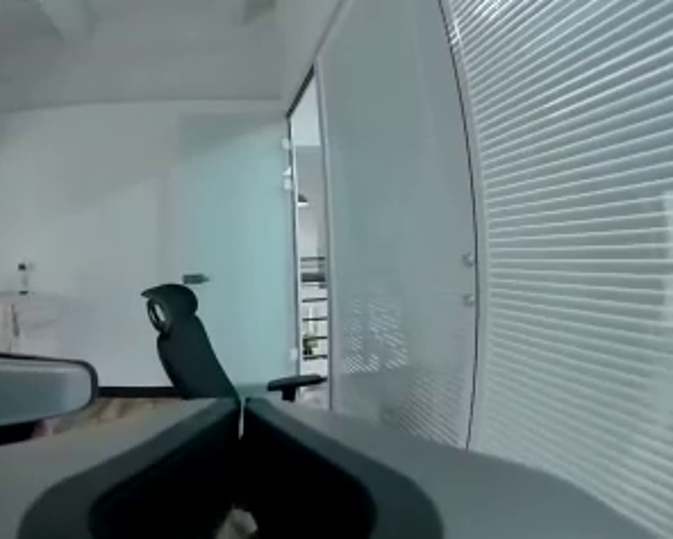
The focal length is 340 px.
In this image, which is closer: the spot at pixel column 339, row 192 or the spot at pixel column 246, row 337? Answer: the spot at pixel column 339, row 192
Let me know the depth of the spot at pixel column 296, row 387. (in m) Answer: 1.53 m
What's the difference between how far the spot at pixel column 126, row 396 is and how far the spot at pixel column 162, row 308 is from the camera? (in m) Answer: 1.43 m
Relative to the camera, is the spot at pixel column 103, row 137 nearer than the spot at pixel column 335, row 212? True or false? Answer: false
